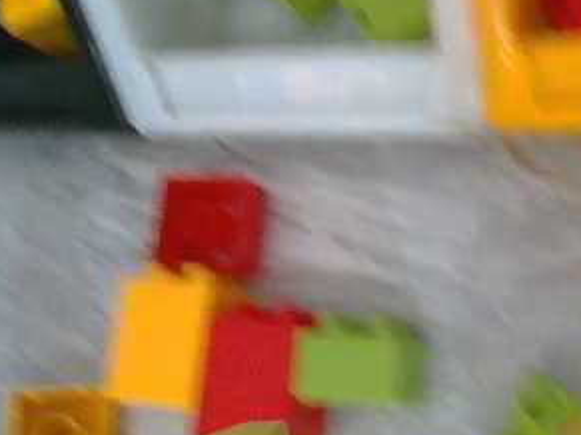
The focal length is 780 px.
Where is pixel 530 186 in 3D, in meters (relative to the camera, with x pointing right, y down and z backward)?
(0.078, -0.010, -0.246)

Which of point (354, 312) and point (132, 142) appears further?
point (132, 142)

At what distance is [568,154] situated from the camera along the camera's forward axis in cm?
24.3

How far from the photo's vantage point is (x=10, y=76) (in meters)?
0.289

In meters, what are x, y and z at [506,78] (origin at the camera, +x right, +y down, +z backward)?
(0.060, -0.039, -0.210)

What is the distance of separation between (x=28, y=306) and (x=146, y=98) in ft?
0.341

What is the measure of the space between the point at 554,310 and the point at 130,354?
0.436ft

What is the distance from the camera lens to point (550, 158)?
0.804ft

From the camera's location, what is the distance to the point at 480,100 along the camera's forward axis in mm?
218

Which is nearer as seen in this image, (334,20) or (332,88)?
(332,88)

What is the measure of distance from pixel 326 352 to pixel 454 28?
0.327ft

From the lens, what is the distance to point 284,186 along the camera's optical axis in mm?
283

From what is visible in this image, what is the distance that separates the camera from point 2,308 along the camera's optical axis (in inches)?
12.69

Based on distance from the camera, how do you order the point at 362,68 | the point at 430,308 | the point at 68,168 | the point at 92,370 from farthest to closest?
the point at 68,168 → the point at 92,370 → the point at 430,308 → the point at 362,68

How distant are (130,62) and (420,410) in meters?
0.144

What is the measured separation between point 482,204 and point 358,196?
0.143 feet

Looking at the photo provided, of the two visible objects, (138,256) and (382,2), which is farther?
(138,256)

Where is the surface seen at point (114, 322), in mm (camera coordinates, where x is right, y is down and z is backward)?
(-63, 38, -300)

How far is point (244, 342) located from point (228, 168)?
3.02 inches

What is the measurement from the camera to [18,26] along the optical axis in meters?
0.297

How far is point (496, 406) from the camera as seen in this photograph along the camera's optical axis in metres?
0.237

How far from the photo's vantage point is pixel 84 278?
1.016 feet

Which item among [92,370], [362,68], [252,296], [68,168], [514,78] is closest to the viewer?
[514,78]
